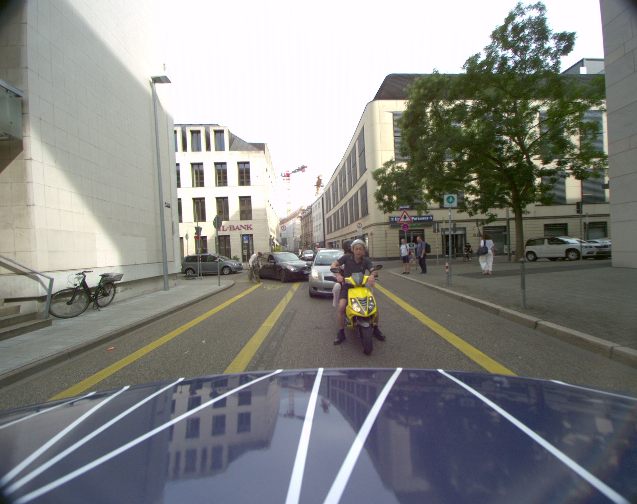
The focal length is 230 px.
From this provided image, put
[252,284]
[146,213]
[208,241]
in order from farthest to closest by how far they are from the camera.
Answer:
1. [208,241]
2. [252,284]
3. [146,213]

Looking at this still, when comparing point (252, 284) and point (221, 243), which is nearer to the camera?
point (252, 284)

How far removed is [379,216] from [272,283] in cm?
1750

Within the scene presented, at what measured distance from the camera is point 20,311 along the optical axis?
5.23m

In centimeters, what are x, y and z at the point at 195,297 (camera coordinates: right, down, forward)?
(-467, 172, 892)

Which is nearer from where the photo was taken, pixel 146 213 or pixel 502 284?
pixel 502 284

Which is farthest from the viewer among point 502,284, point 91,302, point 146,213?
point 146,213

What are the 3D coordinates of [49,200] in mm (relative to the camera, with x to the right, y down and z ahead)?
(-6363, -1208, 5585)

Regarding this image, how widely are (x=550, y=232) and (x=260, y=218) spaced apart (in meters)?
34.0

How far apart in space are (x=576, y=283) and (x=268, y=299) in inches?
386

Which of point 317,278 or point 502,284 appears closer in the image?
point 317,278

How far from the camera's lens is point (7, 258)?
16.9ft

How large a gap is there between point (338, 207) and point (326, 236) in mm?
16212

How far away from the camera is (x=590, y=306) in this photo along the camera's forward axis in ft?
16.1

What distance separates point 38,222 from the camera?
5341 millimetres

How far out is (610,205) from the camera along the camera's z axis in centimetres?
861

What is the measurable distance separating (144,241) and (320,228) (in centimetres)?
6250

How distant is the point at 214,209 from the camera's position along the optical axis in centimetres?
2457

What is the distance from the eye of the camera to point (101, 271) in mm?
6891

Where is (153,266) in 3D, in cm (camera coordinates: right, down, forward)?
(-651, 57, 924)

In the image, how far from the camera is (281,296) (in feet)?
28.2

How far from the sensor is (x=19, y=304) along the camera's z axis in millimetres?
5150

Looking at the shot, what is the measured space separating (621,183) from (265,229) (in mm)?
23548
